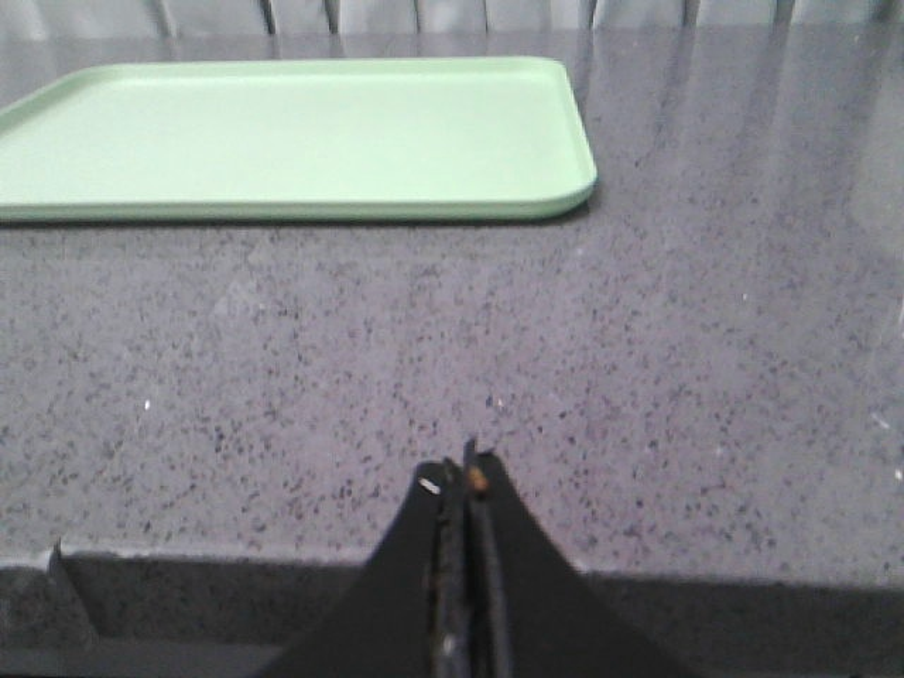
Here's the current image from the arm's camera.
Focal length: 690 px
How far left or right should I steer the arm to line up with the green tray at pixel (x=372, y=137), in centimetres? left: 5.2 centimeters
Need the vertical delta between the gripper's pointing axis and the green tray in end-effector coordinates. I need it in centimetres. up: 2.7 centimeters
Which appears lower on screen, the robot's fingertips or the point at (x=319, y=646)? the point at (x=319, y=646)
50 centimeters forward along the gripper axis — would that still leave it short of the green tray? nope
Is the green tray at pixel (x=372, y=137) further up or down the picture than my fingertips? up
